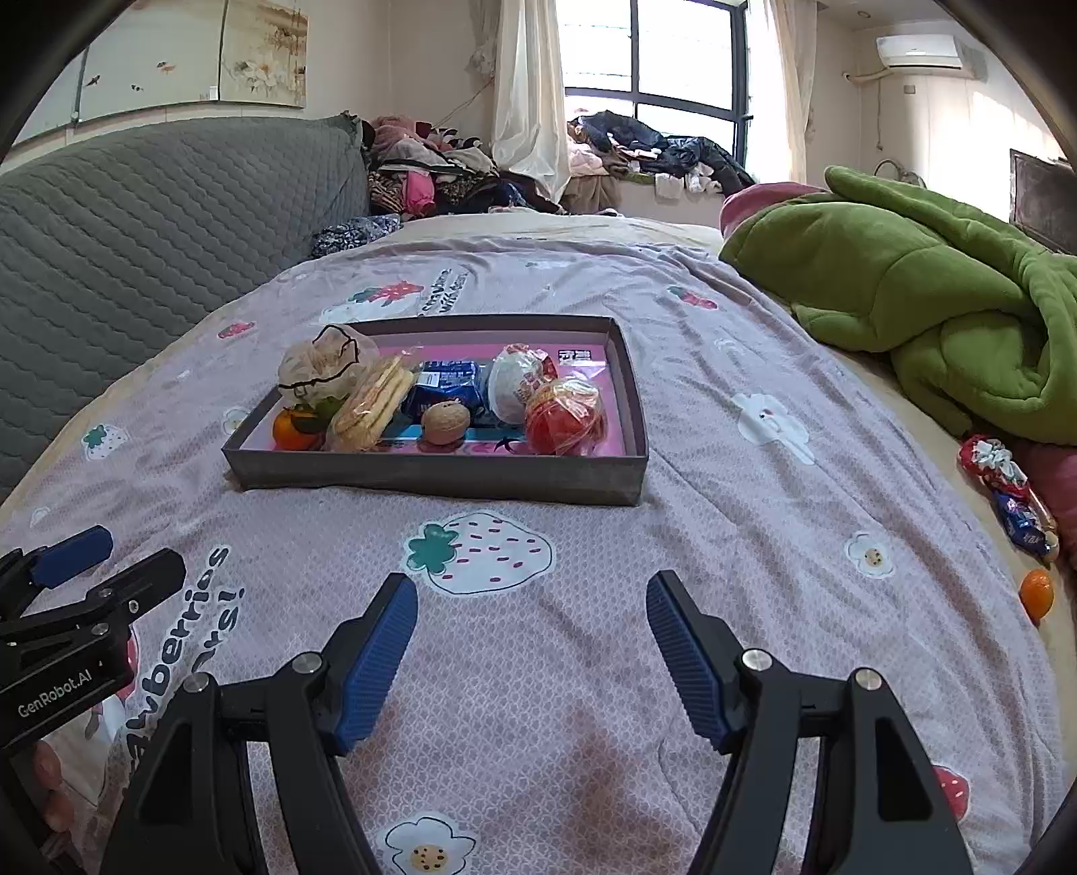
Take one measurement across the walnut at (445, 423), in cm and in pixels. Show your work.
Real size: about 3.3 cm
Opposite edges: (421, 423), (470, 423)
Size in pixels = 470 - 421 = 49 px
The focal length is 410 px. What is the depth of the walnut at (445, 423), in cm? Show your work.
Distance from the camera = focal length * real size / size in pixels = 410 * 3.3 / 49 = 27.6 cm
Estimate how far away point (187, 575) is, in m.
0.189
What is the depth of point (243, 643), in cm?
15.8
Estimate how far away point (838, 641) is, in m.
0.147
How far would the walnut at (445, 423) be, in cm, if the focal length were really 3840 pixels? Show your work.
Distance from the camera = focal length * real size / size in pixels = 3840 * 3.3 / 49 = 258.6 cm
